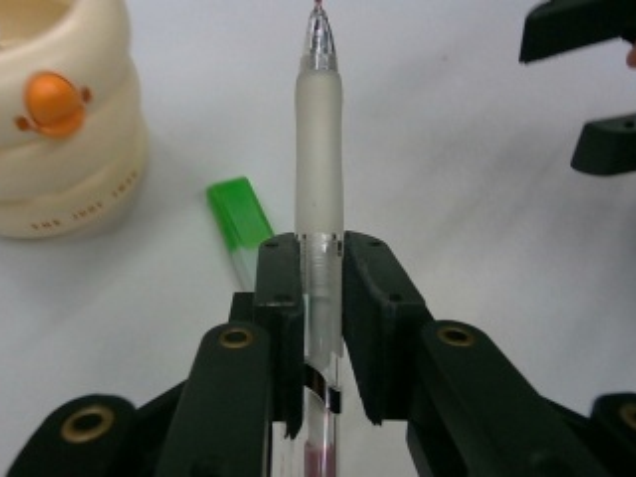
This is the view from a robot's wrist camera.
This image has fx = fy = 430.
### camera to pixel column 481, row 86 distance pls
About 0.328 metres.

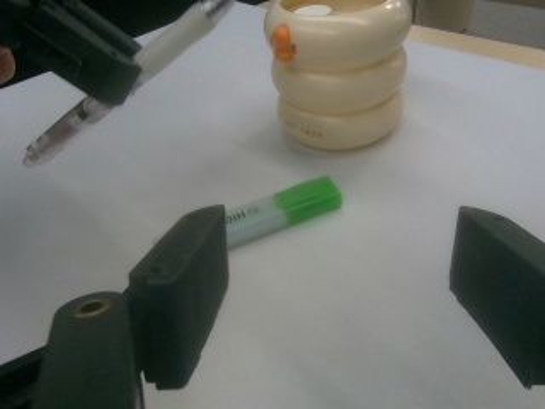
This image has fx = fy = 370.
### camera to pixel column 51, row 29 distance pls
About 0.154 metres.

